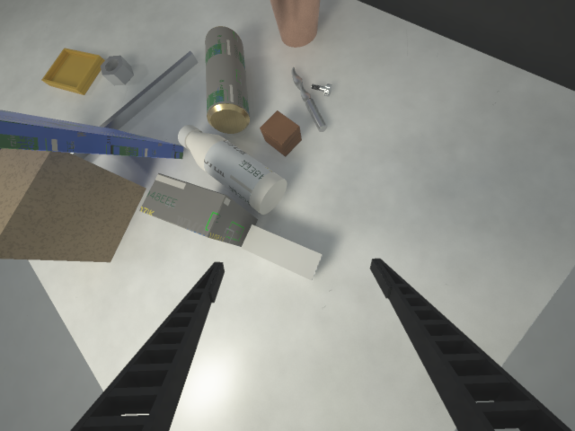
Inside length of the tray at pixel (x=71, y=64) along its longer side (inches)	3 inches
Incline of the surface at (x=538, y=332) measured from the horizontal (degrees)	0 deg
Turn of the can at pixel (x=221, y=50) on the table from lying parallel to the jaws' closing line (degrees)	84 deg
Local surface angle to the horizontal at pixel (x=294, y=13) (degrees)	83 deg
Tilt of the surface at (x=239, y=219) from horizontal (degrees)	90 deg
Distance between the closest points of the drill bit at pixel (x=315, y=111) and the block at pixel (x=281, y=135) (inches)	1 inch
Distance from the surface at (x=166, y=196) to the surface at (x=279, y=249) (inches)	5 inches
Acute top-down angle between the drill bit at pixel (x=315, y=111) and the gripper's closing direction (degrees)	70 deg
